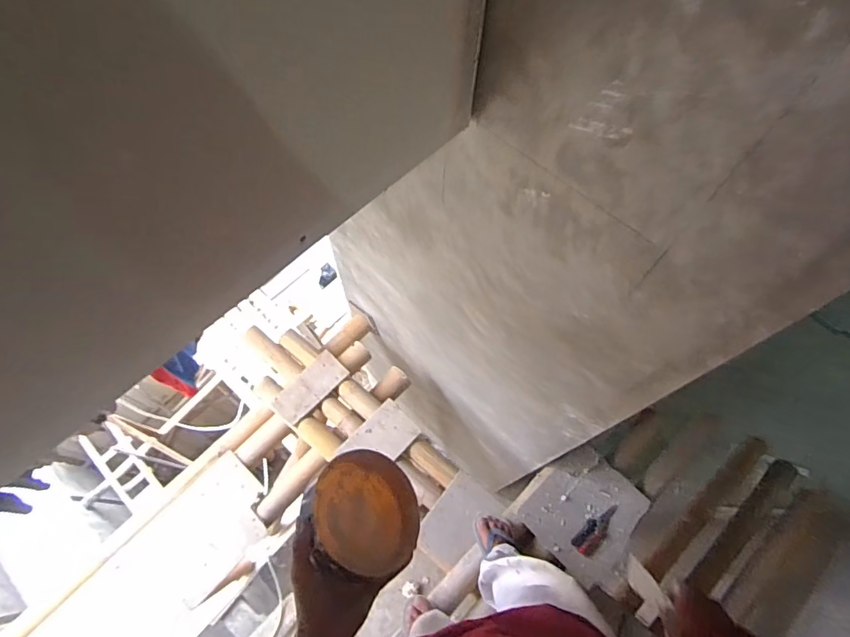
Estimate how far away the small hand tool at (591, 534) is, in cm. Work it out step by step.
Edges: (616, 505), (578, 552)
Real size across the line of sight ~ 18.1 cm
Size in the image = sqrt((616 - 578)**2 + (552 - 505)**2) = 60 px
Focal length ~ 480 px
Depth = focal length * real size / size in the image = 480 * 18.1 / 60 = 144.8 cm
